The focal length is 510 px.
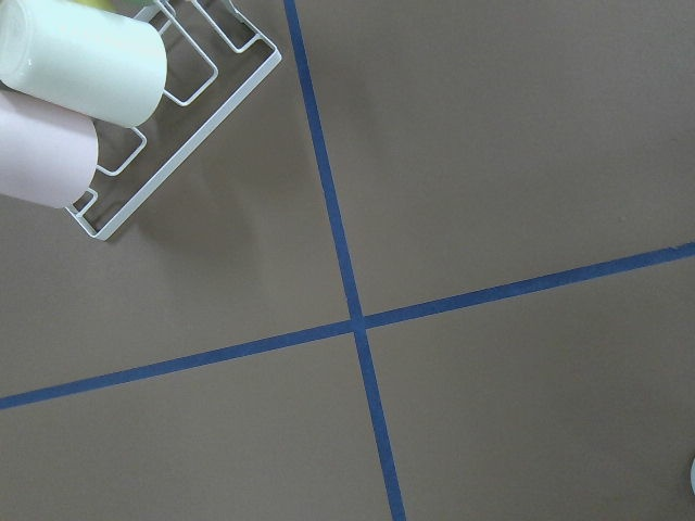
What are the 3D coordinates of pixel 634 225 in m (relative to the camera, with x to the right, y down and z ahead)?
(0.208, -0.028, 0.366)

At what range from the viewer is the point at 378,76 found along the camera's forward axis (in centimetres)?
41.9

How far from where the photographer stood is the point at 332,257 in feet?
1.32

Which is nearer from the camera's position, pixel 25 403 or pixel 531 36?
pixel 531 36

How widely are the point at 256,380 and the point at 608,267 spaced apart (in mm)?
278

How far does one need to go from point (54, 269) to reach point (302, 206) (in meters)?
0.23

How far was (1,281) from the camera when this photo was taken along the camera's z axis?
1.498 ft

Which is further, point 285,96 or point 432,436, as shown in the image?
point 285,96

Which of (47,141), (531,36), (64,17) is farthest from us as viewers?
(531,36)

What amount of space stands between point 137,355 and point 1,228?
0.611 ft

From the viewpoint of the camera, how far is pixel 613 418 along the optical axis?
0.35 meters

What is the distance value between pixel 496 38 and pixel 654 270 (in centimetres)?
21.6

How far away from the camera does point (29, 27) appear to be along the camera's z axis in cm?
29.4

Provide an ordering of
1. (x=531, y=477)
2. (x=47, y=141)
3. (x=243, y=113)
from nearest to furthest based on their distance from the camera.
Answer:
(x=47, y=141), (x=531, y=477), (x=243, y=113)

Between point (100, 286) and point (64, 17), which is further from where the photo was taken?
point (100, 286)

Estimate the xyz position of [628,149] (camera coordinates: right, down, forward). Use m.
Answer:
(0.208, -0.085, 0.374)

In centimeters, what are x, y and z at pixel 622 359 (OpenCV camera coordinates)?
(19.3, 6.8, 35.4)

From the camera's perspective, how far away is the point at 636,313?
14.04 inches

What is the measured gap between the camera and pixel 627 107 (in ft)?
1.24

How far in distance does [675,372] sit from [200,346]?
35.3 centimetres

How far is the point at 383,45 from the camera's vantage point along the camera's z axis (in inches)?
16.62

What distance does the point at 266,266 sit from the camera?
412 millimetres

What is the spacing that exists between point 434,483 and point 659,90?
336mm
